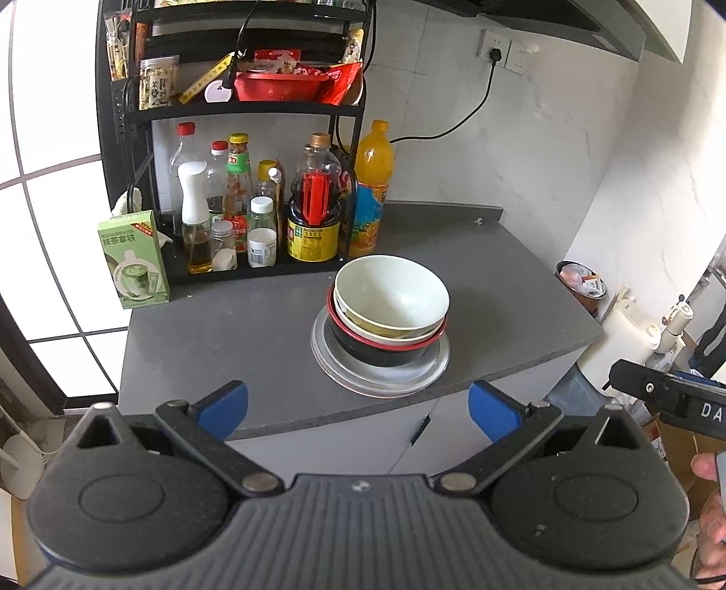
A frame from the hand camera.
(1) Is point (535, 129) nearer to the camera than point (588, 254), or the other way round? Tell me briefly.
Solution: point (535, 129)
(2) Point to the black rack, then give the depth in m.
Solution: (132, 114), 0.367 metres
(3) At which pixel can you see a metal plate, and how far away, in m?
Solution: (422, 370), 0.458 metres
(4) Is the grey counter at (218, 336) more than 0.9 metres from where the picture was taken?
Solution: No
(5) depth of point (424, 159)
Tell me briefly.
Solution: Estimated at 0.792 metres.
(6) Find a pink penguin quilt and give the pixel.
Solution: I don't see any pink penguin quilt in this image.
